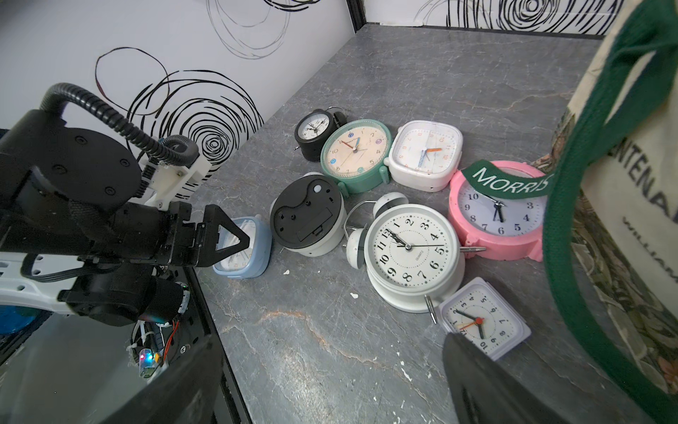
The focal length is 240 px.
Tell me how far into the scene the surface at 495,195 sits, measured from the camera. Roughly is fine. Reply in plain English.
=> From where the picture was taken, the surface at 495,195 is about 256 millimeters away.
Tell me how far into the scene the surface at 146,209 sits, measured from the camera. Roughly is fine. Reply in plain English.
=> From where the picture was taken, the surface at 146,209 is about 254 millimeters away.
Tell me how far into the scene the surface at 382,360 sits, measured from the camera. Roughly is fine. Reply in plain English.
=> From where the picture was taken, the surface at 382,360 is about 267 millimeters away.
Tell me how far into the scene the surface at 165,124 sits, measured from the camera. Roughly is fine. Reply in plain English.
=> From where the picture was taken, the surface at 165,124 is about 550 millimeters away.
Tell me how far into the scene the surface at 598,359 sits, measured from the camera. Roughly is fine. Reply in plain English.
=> From where the picture was taken, the surface at 598,359 is about 148 millimeters away.
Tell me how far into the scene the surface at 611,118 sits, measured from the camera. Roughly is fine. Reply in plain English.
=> From where the picture was taken, the surface at 611,118 is about 131 millimeters away.
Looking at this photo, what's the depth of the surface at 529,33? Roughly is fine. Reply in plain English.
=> The surface at 529,33 is at a depth of 431 millimeters.
